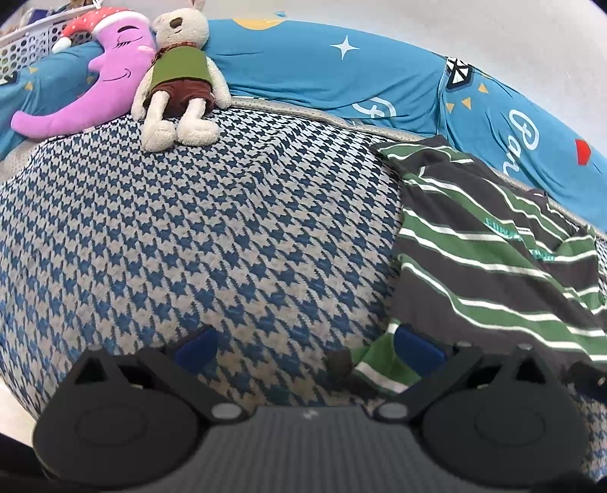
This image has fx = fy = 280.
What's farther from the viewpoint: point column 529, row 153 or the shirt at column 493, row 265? point column 529, row 153
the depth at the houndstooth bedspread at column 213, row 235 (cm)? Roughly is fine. 23
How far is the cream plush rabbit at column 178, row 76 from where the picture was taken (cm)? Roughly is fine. 34
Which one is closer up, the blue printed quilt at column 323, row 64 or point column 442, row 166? point column 442, row 166
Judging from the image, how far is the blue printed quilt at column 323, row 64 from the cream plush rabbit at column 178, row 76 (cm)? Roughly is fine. 25
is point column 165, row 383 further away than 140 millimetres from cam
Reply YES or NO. NO
